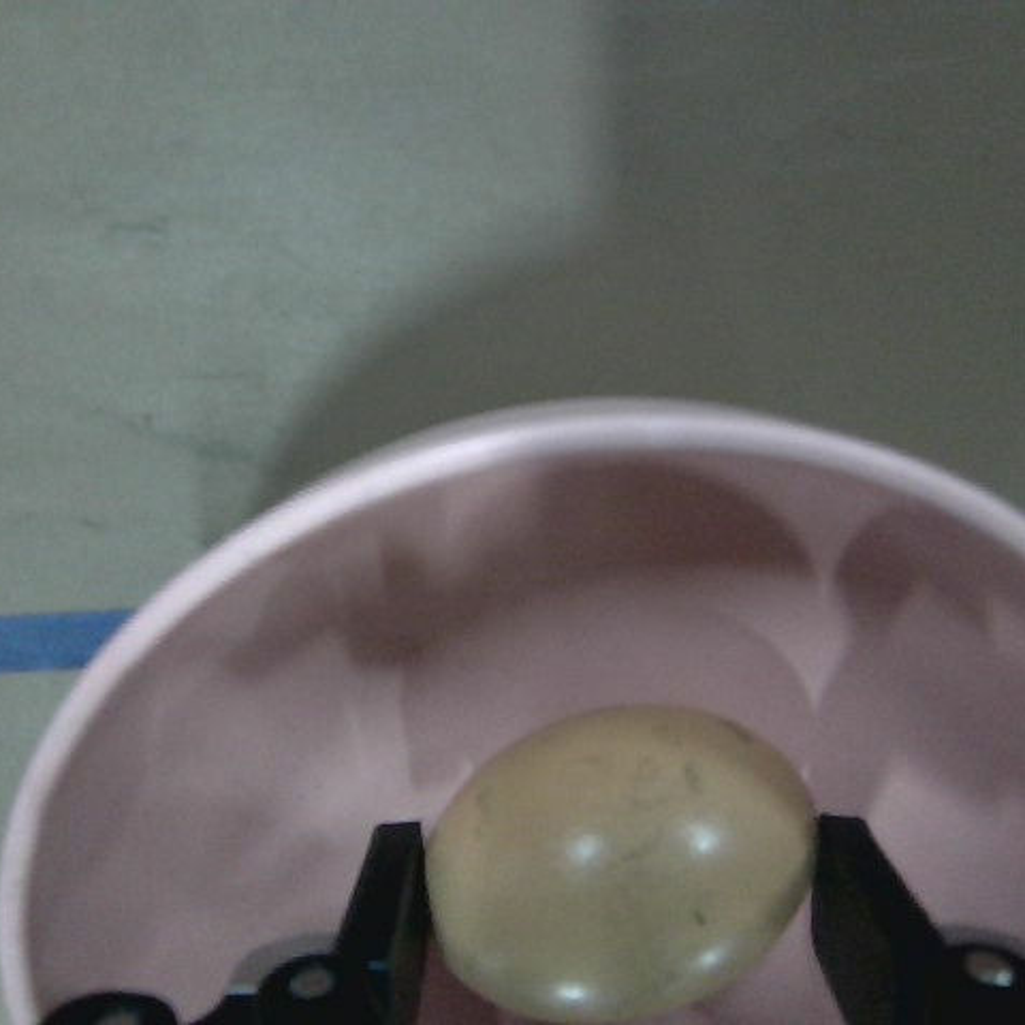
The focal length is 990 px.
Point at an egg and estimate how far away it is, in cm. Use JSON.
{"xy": [620, 863], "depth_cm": 12.5}
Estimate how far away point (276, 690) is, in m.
0.140
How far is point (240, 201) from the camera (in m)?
0.132
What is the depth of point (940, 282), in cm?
14.2
